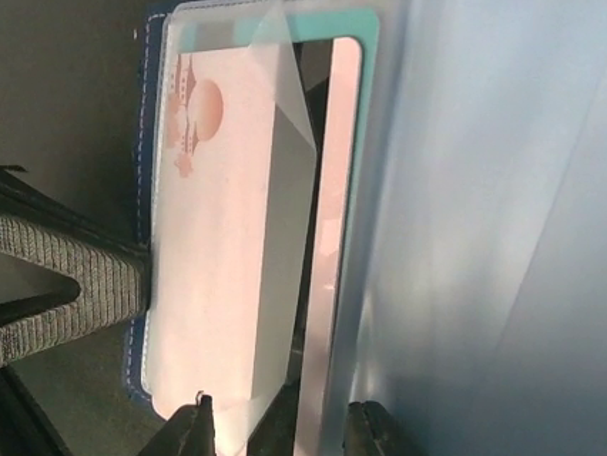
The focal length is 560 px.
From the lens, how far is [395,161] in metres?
0.092

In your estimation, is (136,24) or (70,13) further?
(70,13)

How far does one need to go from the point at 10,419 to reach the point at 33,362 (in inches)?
1.85

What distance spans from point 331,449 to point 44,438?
0.153 m

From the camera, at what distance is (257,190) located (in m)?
0.107

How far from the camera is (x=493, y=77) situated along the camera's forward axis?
0.272ft

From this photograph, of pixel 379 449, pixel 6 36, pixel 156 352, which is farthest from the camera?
pixel 6 36

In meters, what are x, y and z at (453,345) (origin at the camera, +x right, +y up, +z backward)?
(0.024, -0.019, -0.090)

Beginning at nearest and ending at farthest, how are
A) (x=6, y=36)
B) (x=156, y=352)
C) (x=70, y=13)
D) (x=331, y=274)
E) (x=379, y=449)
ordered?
(x=379, y=449)
(x=331, y=274)
(x=156, y=352)
(x=70, y=13)
(x=6, y=36)

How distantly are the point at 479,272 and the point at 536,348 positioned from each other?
0.53 inches

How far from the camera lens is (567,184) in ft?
0.262

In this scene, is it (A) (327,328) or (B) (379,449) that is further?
(A) (327,328)

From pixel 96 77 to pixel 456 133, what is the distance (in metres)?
0.122

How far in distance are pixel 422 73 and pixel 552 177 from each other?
0.025 meters

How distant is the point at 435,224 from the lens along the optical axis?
88mm

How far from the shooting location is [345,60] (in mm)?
92

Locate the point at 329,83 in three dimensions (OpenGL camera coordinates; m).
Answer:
(0.004, 0.024, -0.094)

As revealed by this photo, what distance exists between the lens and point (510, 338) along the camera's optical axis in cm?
8.5

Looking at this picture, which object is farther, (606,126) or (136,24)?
(136,24)

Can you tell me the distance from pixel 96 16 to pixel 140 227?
0.226 feet

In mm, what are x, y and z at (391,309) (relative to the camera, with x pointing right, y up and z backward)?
(15, -14, -96)

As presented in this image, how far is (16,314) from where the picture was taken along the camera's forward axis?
0.132 m

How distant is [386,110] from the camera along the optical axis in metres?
0.092
